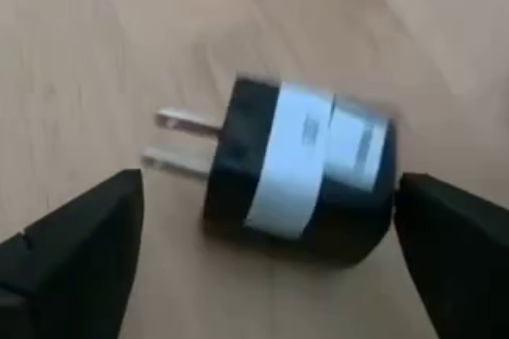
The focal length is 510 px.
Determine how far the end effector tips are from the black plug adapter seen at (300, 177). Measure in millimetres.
11mm

